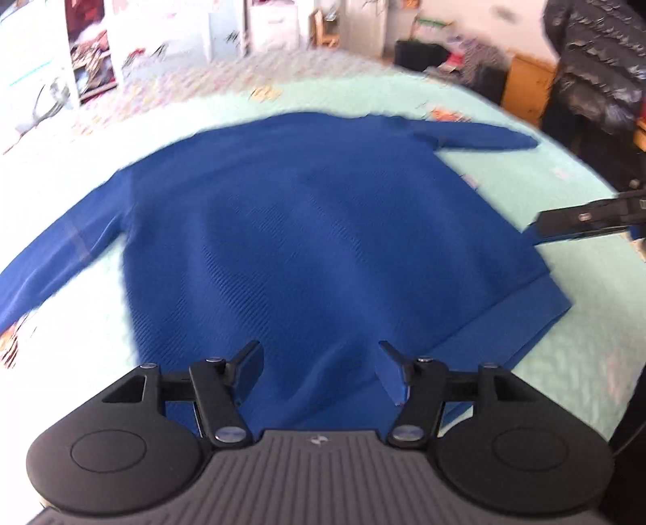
The mint-green quilted bed at x=523, y=169 sits 0.41 meters from the camera.
In the comparison between the point at x=380, y=166 and the blue sweater at x=323, y=225, the closer to the camera is the blue sweater at x=323, y=225.
The distance between the lens and the point at x=388, y=31 is 1.92 meters.
